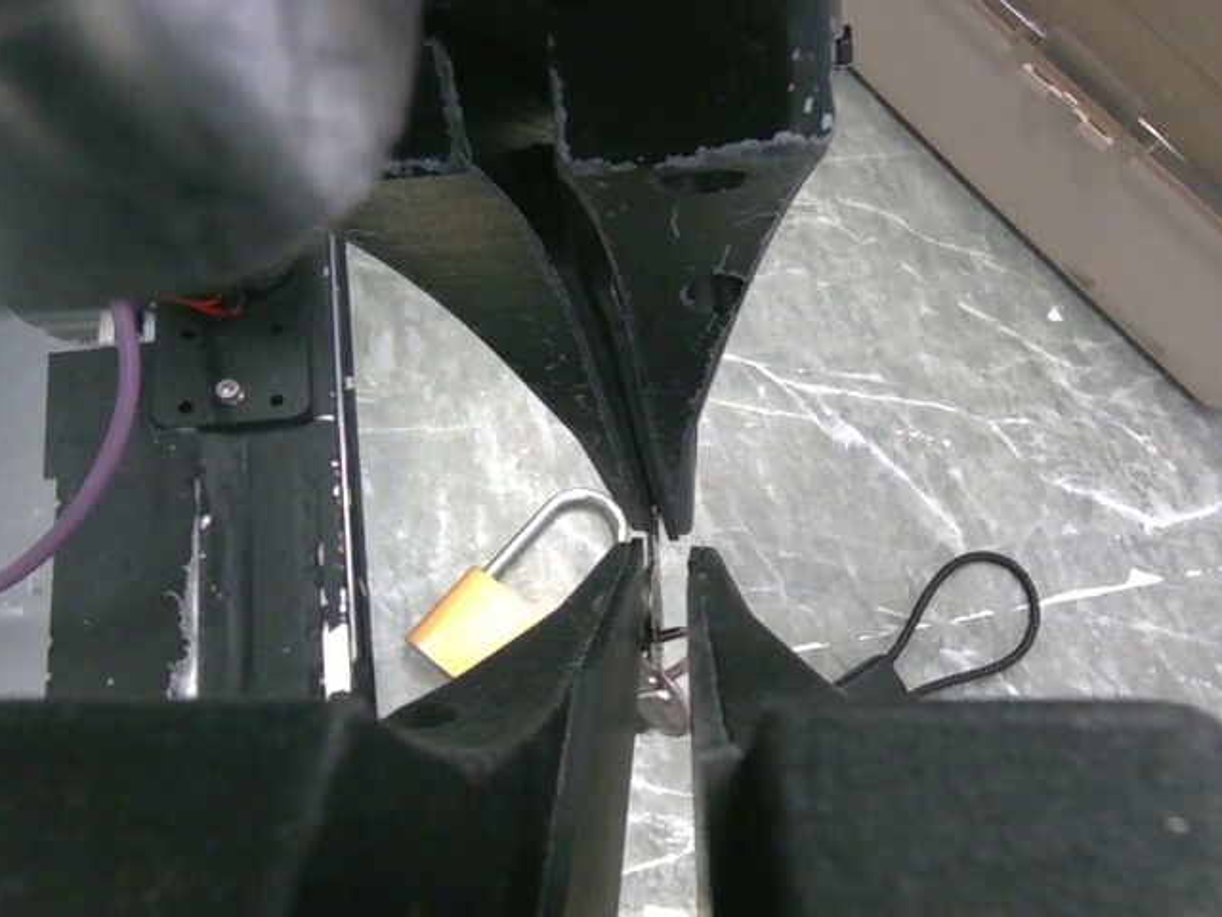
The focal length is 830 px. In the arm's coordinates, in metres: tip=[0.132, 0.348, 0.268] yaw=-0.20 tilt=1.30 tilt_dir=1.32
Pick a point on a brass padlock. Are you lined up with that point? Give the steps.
Brass padlock: at (480, 616)
Spot straight below the gripper: (572, 725)
Offset right in the image ~ -0.046 m
Offset up in the image ~ 0.046 m
Image right, in the arm's axes = (cos(yaw), sin(yaw)) = (cos(-0.20), sin(-0.20)) = (0.980, -0.199)
Image up, in the arm's axes = (-sin(yaw), cos(yaw)) = (0.199, 0.980)
Move = offset right * image right + offset up * image up = -0.046 * (0.980, -0.199) + 0.046 * (0.199, 0.980) = (-0.036, 0.054) m
Target = tip + move = (0.132, 0.348) + (-0.036, 0.054) = (0.096, 0.402) m
Distance to move = sqrt((-0.036)**2 + 0.054**2) = 0.065 m
Lined up (within 0.02 m)? 0.065 >= 0.02, so no
